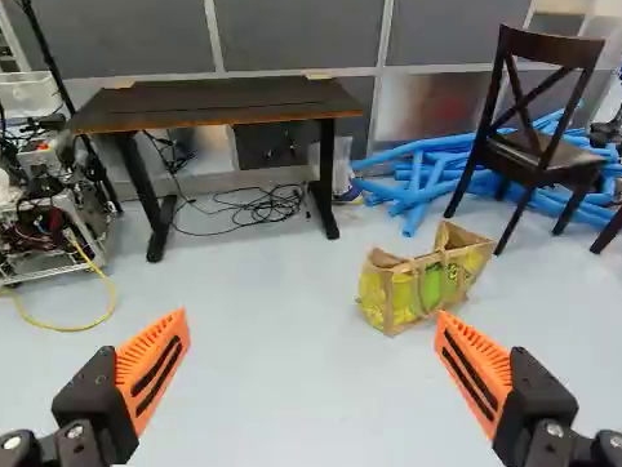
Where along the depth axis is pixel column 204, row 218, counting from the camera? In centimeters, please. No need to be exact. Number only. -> 178
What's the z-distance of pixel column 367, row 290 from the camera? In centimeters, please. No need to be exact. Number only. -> 117
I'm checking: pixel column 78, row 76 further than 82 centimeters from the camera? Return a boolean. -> True
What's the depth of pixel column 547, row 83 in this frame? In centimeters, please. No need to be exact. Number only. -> 114
